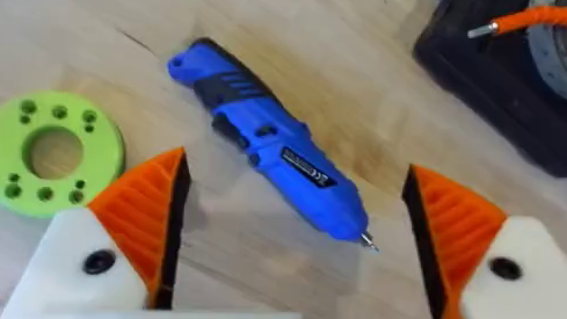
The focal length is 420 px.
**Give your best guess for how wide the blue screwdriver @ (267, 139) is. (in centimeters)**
Approximately 5.2 centimeters.

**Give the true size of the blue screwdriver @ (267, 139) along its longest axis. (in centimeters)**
Approximately 22.0 centimeters.

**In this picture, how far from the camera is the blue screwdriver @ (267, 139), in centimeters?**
Approximately 32.7 centimeters.

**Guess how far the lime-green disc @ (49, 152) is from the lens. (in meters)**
Approximately 0.308 meters.

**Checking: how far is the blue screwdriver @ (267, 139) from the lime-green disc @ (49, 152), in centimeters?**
Approximately 15.8 centimeters.

